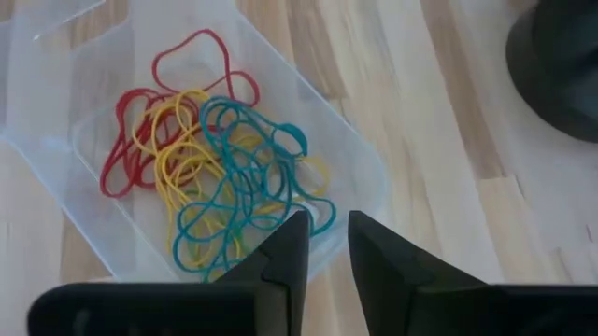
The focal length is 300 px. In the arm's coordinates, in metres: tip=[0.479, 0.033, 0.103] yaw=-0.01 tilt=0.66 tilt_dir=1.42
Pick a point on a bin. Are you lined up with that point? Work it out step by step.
Bin: at (372, 182)
Where the gripper would land, going straight down: (297, 241)
Offset right in the picture ≈ 0.059 m
Offset up in the picture ≈ 0.046 m
Picture right, in the arm's axes = (cos(yaw), sin(yaw)) = (cos(-0.01), sin(-0.01)) = (1.000, -0.010)
Picture up, in the arm's axes = (-sin(yaw), cos(yaw)) = (0.010, 1.000)
Move = offset right · picture right + offset up · picture up = 0.059 · (1.000, -0.010) + 0.046 · (0.010, 1.000) = (0.059, 0.045) m
Goal = tip + move = (0.479, 0.033) + (0.059, 0.045) = (0.538, 0.078) m
Length of the move = √(0.059² + 0.045²) = 0.074 m
Lined up (within 0.02 m)? 0.074 ≥ 0.02, so no
